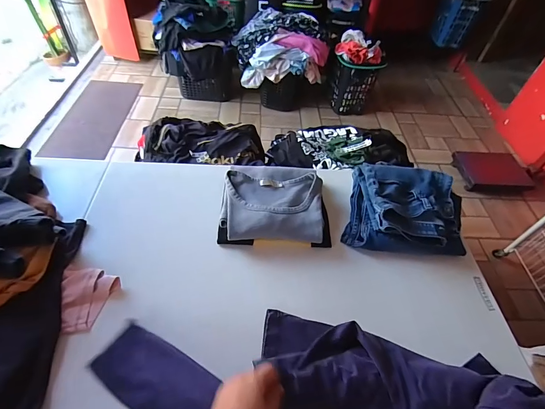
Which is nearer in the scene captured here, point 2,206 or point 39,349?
point 39,349

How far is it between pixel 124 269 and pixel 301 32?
189.4cm

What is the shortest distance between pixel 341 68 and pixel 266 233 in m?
1.857

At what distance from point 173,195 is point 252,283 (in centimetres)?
33.8

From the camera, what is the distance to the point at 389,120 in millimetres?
2365

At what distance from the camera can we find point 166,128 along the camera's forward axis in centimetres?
124.5

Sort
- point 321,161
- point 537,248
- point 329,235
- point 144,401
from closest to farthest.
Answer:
1. point 144,401
2. point 329,235
3. point 321,161
4. point 537,248

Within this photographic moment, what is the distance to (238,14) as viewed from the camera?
7.874ft

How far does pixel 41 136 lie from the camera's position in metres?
1.930

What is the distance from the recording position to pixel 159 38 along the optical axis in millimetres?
2005

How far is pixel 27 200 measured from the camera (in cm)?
68.3

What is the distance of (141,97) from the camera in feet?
7.676

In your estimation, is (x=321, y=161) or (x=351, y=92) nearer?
(x=321, y=161)

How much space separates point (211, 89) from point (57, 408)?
6.853 feet

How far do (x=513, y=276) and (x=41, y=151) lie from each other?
2.673 meters

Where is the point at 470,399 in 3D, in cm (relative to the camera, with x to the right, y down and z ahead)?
(30.7, 30.2, 48.3)

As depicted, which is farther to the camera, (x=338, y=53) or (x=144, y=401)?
(x=338, y=53)

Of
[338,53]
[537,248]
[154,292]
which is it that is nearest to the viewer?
[154,292]

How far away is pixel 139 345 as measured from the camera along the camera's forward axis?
521 millimetres

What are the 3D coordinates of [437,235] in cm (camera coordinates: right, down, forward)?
(36.1, 6.7, 68.1)

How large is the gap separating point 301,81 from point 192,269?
76.75 inches

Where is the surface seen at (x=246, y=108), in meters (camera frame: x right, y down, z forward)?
(-0.199, -0.729, 2.364)

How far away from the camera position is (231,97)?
7.657 ft
